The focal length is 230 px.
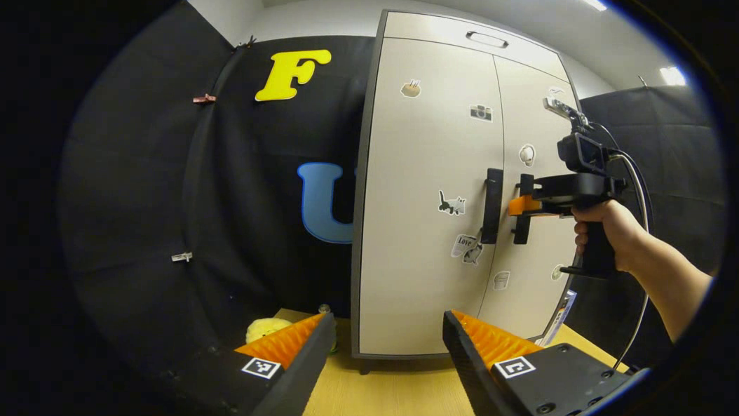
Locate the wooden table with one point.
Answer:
[395, 403]

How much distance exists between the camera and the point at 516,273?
376 mm

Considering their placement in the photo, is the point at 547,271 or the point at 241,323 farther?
the point at 241,323

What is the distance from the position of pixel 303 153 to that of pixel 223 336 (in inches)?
42.75

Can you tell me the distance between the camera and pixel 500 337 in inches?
3.59

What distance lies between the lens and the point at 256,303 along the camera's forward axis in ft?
2.710

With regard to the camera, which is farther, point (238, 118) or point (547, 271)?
point (238, 118)

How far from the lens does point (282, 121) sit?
75.4 centimetres

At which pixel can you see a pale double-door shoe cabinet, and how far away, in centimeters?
[423, 164], 37.5 centimeters

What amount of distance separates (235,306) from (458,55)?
1.293 m

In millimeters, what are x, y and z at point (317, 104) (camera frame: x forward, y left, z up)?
(754, 202, 441)

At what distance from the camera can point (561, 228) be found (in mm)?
358

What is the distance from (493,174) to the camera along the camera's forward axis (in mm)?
334

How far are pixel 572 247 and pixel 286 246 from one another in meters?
0.907

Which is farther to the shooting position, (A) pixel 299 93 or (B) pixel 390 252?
(A) pixel 299 93

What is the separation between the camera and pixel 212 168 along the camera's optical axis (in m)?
0.741

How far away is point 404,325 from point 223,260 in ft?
2.590

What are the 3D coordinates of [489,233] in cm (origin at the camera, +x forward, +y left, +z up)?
(34.4, -20.4, -5.1)

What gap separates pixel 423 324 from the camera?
0.402 meters

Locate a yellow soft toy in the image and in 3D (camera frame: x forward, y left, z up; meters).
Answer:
(266, 327), at (0.505, 0.302, -0.379)
